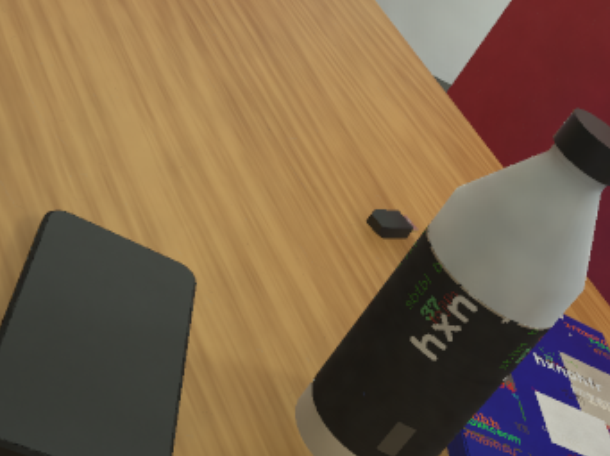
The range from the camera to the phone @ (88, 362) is 0.393 m.
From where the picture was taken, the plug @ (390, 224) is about 0.628 m away.
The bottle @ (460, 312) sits 0.382 m from the camera.
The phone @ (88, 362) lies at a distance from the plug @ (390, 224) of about 0.276 m.
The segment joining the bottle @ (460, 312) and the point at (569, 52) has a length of 0.928 m.
